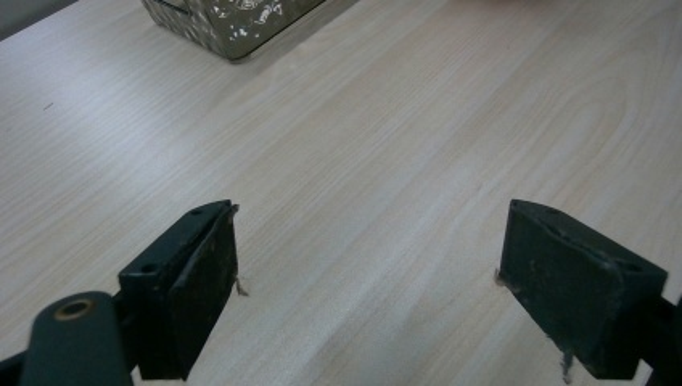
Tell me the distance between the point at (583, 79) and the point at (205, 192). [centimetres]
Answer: approximately 22.3 centimetres
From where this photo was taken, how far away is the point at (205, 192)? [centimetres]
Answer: approximately 19.7 centimetres
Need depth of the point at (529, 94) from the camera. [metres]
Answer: approximately 0.196 metres
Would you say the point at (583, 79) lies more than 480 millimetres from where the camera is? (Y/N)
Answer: N
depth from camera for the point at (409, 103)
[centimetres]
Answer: approximately 20.9 centimetres
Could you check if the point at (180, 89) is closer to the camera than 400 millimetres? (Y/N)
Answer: Y
